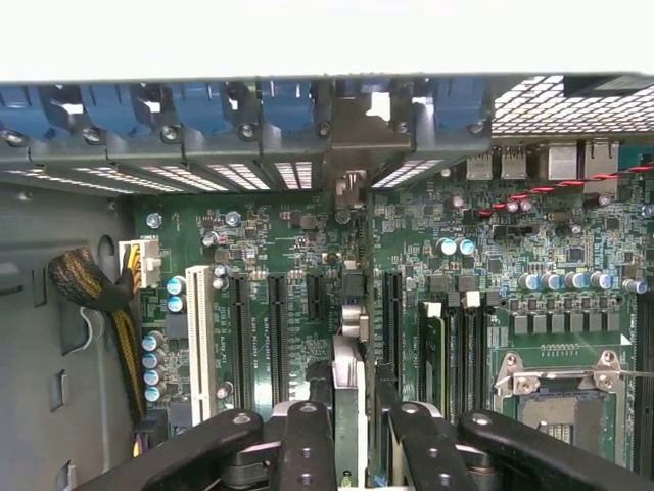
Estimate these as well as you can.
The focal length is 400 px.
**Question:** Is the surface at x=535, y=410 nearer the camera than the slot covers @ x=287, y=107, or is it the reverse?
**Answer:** The slot covers @ x=287, y=107 sits closer.

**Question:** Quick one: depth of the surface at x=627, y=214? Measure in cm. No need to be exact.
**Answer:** 22 cm from the camera.

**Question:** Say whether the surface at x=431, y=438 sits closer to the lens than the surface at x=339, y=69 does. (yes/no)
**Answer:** no

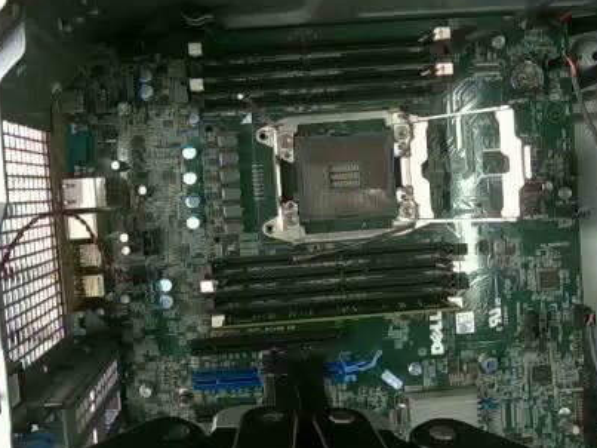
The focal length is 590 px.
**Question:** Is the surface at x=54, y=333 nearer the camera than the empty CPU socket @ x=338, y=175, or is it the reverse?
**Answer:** The surface at x=54, y=333 sits closer.

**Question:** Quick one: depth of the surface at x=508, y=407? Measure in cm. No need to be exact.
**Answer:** 37 cm from the camera.

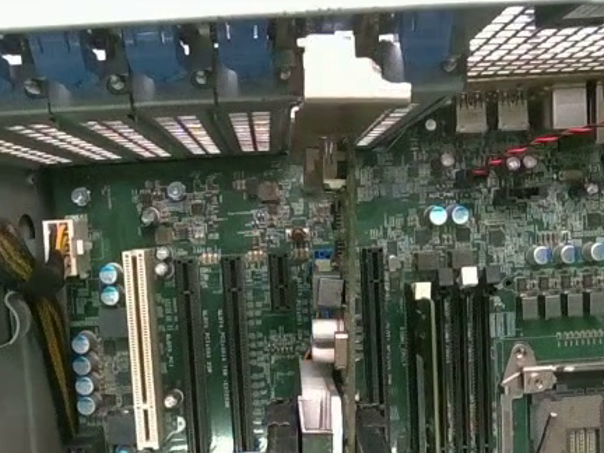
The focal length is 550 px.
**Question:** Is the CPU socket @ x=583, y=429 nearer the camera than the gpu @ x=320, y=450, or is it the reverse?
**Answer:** The gpu sits closer.

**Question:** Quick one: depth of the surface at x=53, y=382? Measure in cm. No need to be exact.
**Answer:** 23 cm from the camera.

